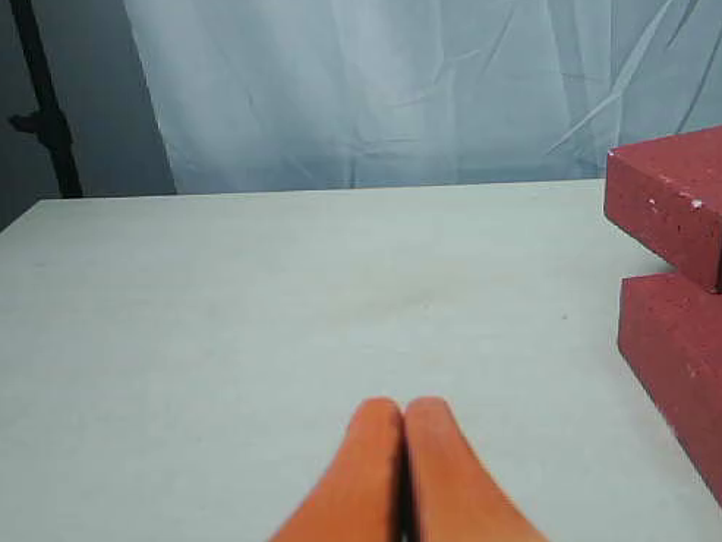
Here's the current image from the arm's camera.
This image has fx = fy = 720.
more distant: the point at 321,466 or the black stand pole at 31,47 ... black stand pole at 31,47
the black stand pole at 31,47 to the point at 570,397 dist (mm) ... 614
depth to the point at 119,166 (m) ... 0.80
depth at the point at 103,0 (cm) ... 70
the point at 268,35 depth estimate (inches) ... 27
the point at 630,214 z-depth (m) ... 0.46
